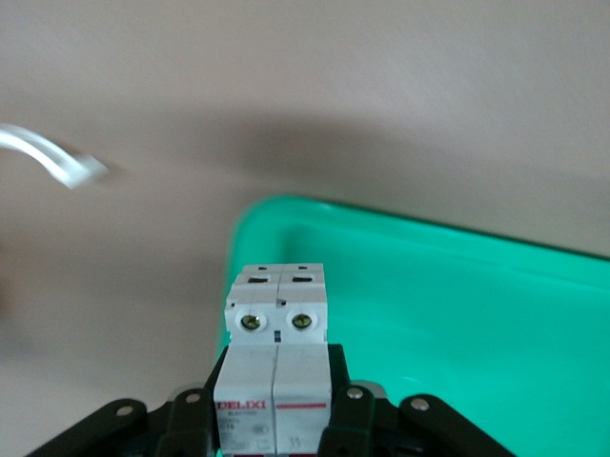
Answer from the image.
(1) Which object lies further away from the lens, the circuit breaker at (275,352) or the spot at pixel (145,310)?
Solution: the spot at pixel (145,310)
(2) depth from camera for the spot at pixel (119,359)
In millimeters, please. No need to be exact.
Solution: about 308 mm
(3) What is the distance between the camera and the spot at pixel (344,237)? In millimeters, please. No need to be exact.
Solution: about 245 mm
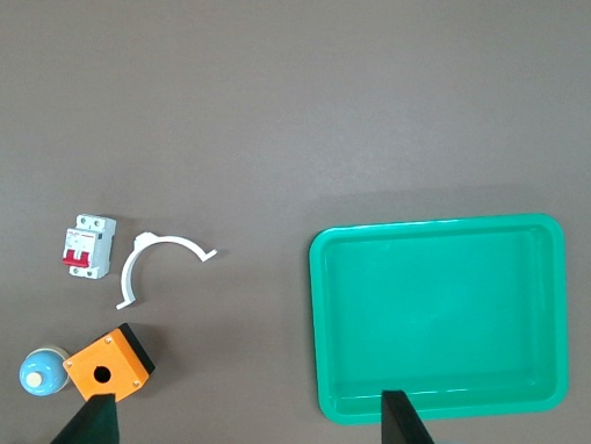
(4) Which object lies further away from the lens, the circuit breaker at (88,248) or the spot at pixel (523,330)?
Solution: the spot at pixel (523,330)
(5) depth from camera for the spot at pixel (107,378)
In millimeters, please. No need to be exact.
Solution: about 551 mm
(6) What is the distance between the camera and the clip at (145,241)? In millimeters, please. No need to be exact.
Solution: about 590 mm
